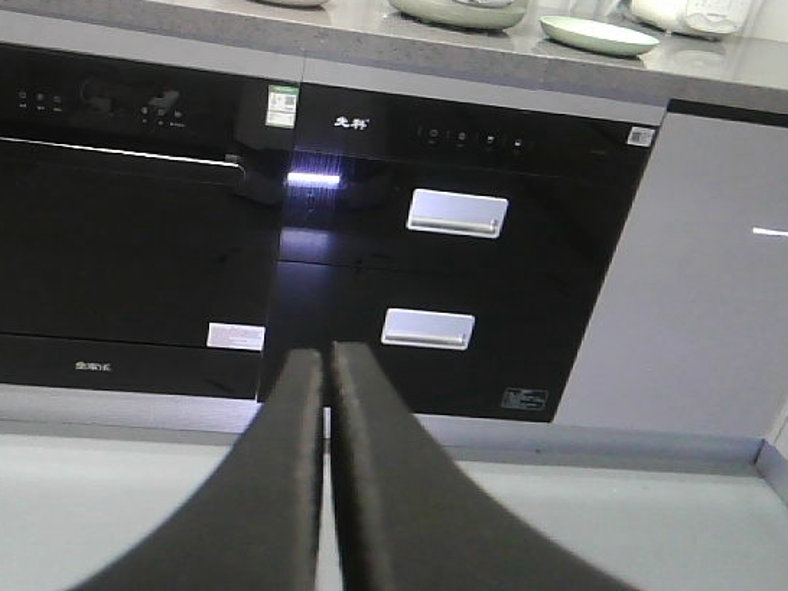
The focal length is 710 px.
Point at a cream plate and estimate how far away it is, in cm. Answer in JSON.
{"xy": [562, 32], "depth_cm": 117.2}
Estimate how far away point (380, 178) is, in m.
1.16
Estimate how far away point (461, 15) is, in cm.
113.8
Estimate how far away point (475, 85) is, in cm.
110.4
